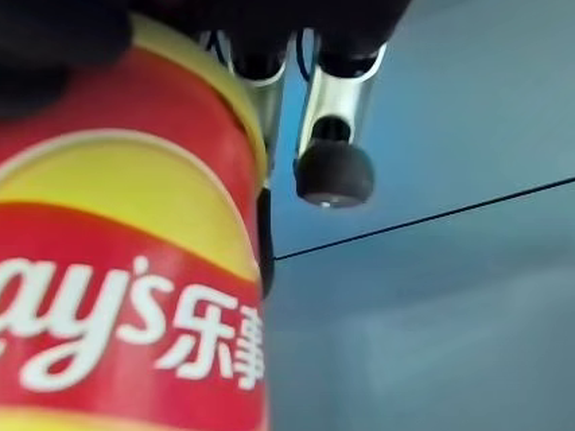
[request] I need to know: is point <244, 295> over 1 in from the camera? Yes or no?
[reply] yes
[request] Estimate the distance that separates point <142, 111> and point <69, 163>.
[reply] 1.4 cm
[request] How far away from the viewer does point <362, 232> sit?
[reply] 24.7 cm
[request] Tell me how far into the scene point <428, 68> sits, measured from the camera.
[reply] 25.5 cm
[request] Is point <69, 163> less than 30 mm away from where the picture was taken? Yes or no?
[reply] no
